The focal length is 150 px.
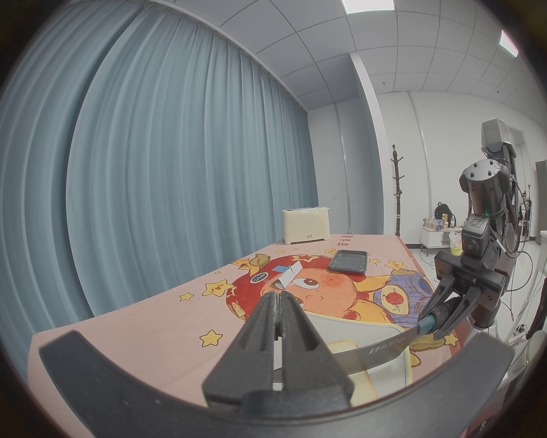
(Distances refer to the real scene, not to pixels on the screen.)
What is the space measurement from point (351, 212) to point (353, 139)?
137.6cm

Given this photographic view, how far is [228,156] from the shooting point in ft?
3.533

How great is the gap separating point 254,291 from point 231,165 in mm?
1032

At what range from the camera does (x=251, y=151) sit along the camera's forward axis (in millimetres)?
1336

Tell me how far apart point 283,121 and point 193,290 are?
220.7cm

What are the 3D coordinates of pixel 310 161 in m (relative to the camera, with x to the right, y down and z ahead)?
(0.694, -1.072, 2.663)

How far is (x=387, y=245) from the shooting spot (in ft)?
1.674

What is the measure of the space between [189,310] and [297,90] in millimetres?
3065

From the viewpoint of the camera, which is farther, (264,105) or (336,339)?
(264,105)

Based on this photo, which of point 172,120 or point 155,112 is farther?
point 172,120

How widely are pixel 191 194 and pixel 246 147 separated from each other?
2.286ft

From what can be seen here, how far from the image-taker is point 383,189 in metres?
1.353

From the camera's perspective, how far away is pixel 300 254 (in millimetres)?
545

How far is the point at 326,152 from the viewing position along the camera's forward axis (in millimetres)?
2688

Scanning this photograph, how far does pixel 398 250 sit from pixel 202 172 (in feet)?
3.712

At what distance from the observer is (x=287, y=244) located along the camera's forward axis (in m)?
0.691

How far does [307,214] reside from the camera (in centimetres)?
68.2

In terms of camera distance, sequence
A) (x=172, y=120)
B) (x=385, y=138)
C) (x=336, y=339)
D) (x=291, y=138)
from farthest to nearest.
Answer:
(x=291, y=138) > (x=385, y=138) > (x=172, y=120) > (x=336, y=339)

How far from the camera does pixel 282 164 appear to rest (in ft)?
5.944

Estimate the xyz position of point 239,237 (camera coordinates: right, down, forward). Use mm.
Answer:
(-281, 161, 1217)

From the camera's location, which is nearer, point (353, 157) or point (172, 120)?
point (172, 120)

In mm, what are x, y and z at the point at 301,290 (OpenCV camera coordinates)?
(65, 164, 315)

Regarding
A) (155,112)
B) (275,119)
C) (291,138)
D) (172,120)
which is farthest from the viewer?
(291,138)
